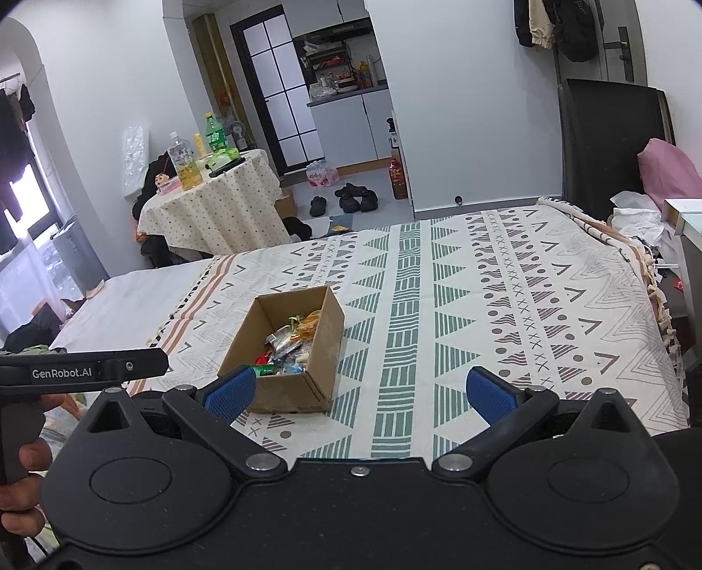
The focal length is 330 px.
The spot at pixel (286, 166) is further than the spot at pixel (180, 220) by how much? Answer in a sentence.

The extra depth of the spot at pixel (286, 166) over the spot at pixel (180, 220) is 242.8 centimeters.

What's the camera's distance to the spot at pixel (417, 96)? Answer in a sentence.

Judging by eye, the spot at pixel (417, 96) is 143.8 centimeters from the camera.

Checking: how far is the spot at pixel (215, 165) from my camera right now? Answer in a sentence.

The depth of the spot at pixel (215, 165) is 106.9 centimeters.

